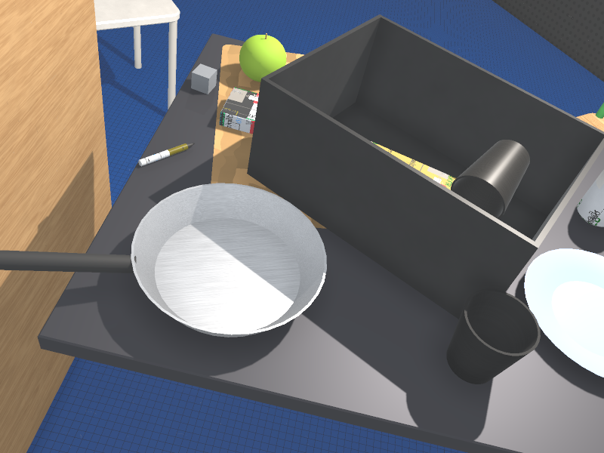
what depth is the cup at (497, 174) at
A. 421 mm B. 800 mm C. 221 mm D. 116 mm
=> B.
please estimate depth for the pen at (164, 154)
A. 266 mm B. 860 mm C. 478 mm
=> B.
Estimate the camera's range to the spot at (334, 152).
A. 742 mm B. 3094 mm C. 6318 mm D. 1515 mm
=> A.
The pan at (213, 259) and the spot at (321, 50): distance?
A. 339 mm B. 100 mm C. 627 mm D. 184 mm
=> A.
